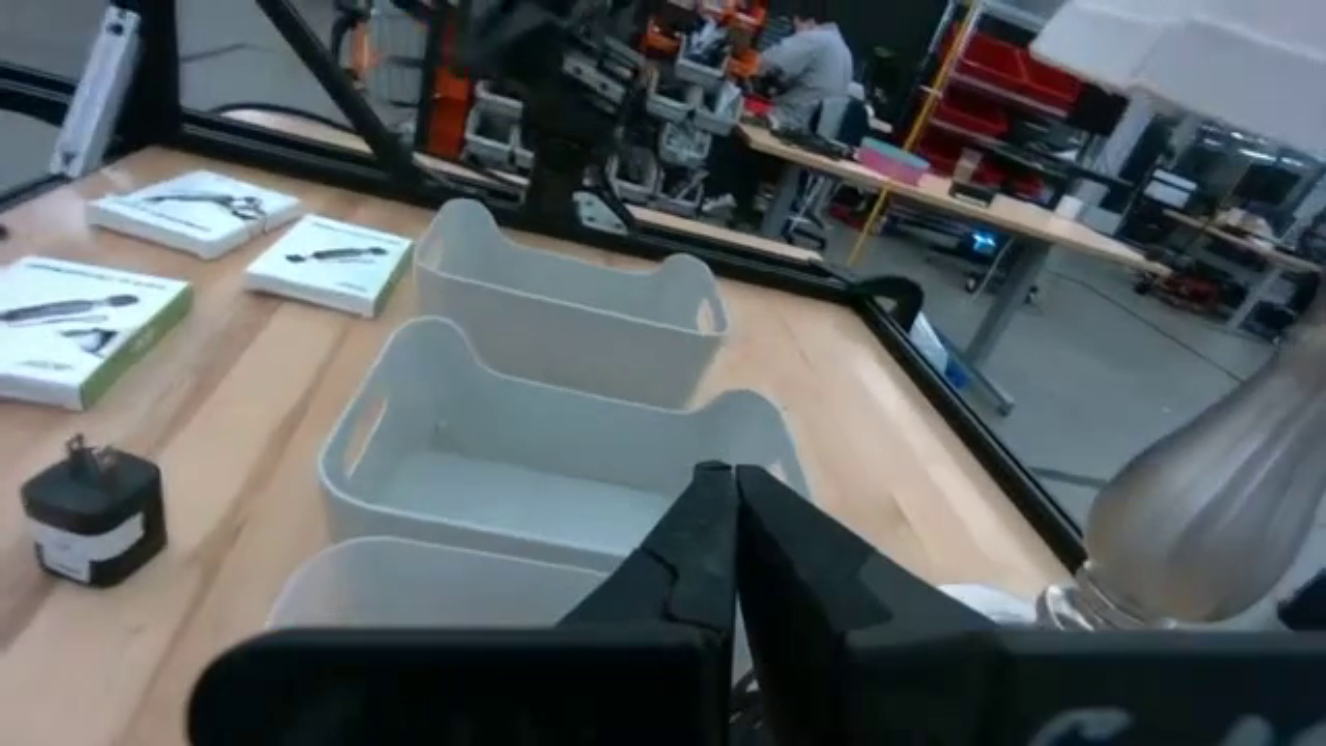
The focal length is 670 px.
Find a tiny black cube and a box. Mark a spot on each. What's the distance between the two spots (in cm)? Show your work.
Tiny black cube: at (94, 506), depth ≈ 23.1 cm
Box: at (334, 266), depth ≈ 47.4 cm
Difference in the image plane ≈ 12.9 cm
Depth difference = 47.4 − 23.1 = 24.3 cm
Distance = √(difference in the image plane² + depth difference²) = √(12.9² + 24.3²) = 27.5 cm
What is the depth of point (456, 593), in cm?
21.6
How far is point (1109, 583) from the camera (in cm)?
26.1
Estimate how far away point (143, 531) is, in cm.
25.1
